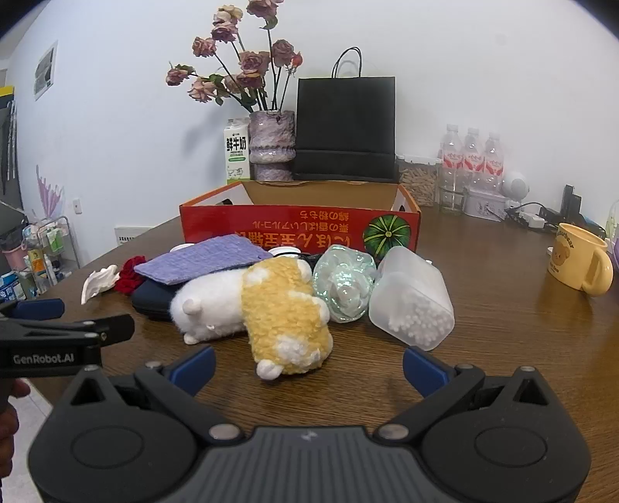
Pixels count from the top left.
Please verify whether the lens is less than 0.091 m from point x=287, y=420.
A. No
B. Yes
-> A
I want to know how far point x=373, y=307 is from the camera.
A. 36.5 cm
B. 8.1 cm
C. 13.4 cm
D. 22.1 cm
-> D
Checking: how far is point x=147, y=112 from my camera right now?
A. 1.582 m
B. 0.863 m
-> B
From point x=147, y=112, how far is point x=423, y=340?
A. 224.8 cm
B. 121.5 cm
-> B
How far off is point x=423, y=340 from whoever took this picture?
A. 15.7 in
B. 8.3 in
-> B
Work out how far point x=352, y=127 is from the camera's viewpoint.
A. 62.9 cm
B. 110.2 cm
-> A
